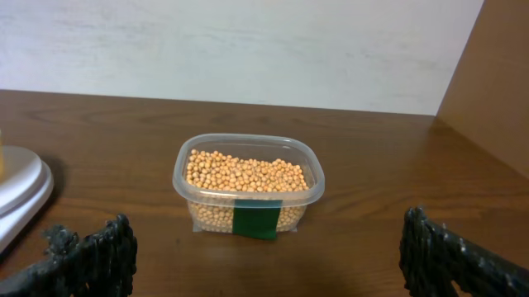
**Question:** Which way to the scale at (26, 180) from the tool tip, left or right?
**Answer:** Left.

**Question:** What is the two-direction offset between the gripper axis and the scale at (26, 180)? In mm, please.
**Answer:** 256 mm to the left and 81 mm down.

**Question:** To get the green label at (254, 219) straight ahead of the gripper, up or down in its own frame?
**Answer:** Down.

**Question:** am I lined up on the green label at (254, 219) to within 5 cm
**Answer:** No.

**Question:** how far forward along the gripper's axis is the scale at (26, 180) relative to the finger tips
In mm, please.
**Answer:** 173 mm.

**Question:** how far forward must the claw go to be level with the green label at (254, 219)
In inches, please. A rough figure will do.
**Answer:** 6 in.

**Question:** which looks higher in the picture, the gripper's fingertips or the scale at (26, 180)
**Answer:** The scale at (26, 180).

